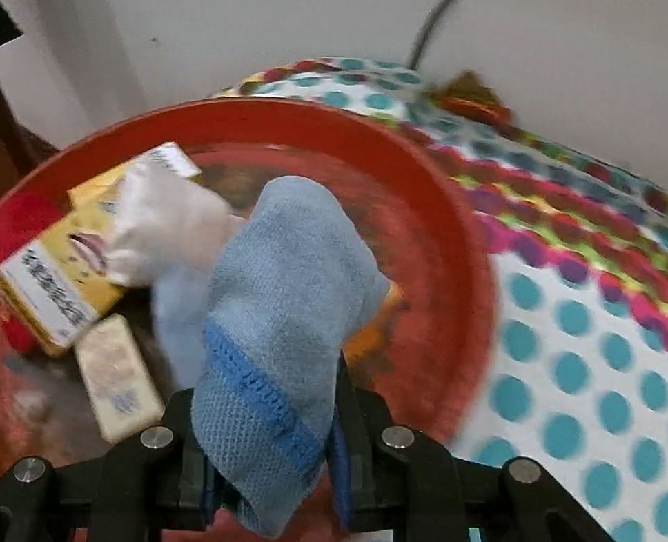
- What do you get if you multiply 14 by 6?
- Multiplying 14 by 6 gives 84.
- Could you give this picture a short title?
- Robot gripper lifting blue fabric
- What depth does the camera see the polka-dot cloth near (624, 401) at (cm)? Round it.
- approximately 20 cm
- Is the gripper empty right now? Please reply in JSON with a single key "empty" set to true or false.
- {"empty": false}
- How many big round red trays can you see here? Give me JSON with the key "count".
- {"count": 1}
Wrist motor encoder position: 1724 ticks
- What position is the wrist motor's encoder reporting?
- The wrist motor encoder reports 1724 ticks.
